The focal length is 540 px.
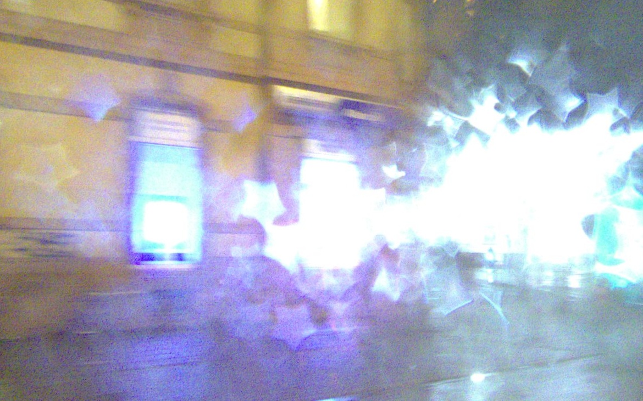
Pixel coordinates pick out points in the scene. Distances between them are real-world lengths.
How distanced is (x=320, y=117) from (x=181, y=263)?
3.98 metres

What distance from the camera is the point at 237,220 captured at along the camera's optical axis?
34.1 feet

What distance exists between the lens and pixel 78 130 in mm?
9214

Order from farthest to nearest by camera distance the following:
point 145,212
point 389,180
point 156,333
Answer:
point 389,180 → point 145,212 → point 156,333

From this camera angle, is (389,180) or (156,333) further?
(389,180)

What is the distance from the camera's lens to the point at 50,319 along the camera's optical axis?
28.0 feet

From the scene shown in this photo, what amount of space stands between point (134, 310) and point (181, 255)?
1.33 meters

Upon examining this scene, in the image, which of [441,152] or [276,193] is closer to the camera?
[276,193]

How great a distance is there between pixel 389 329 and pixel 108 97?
611cm

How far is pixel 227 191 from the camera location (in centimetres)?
1035

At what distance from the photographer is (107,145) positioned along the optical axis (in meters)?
9.41

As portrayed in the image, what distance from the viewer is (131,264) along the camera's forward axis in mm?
9659

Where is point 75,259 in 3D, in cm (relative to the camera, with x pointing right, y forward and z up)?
(-404, 899, -93)

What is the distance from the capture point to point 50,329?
28.3 ft

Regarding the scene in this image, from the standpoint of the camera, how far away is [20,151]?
28.8 ft

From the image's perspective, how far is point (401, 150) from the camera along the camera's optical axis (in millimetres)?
13467

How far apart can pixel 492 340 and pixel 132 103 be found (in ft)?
23.9

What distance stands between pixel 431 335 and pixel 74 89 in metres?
7.06

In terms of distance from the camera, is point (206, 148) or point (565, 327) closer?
point (565, 327)

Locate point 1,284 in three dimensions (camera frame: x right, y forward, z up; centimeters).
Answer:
(-487, 837, -124)

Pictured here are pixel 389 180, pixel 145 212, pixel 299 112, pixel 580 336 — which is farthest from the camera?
pixel 389 180

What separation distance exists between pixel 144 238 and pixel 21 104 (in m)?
2.89

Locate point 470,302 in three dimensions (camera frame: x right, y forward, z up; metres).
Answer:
(3.59, 12.78, -2.36)
